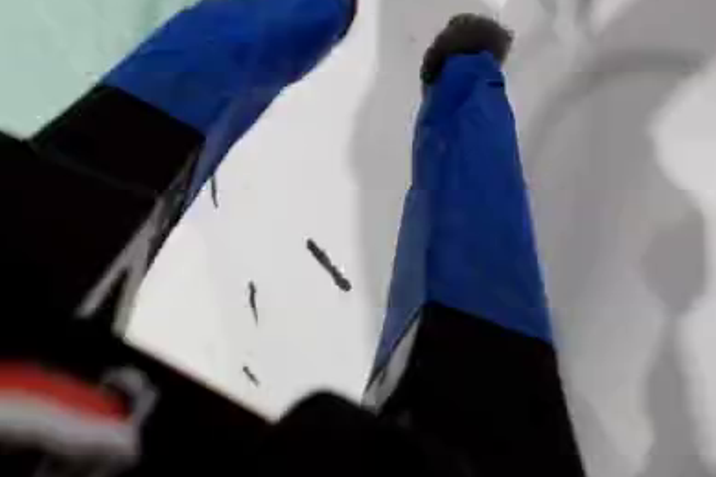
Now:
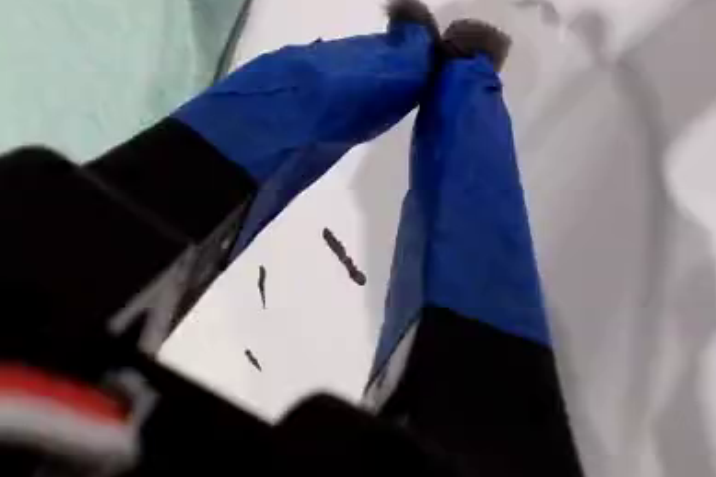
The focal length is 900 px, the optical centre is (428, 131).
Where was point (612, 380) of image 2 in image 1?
[599, 361]
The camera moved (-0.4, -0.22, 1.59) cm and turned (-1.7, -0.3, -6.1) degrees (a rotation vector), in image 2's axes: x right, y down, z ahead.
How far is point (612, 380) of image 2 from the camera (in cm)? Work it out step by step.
In image 1: (599, 361)
Lens distortion: small
Without the rotation = (599, 361) rotated by (1.7, 0.3, 6.1) degrees = (579, 350)
Shift in x = 579 - 612 = -33 px
Pixels from centre = 579 - 428 = 151 px
Depth = (focal length * move right - pixels from centre * move ahead) / shift = (900 * (-0.4) - 151 * 1.59) / (-33) = (-360 - 240.09) / (-33) = -600.09 / (-33) = 18.2 cm
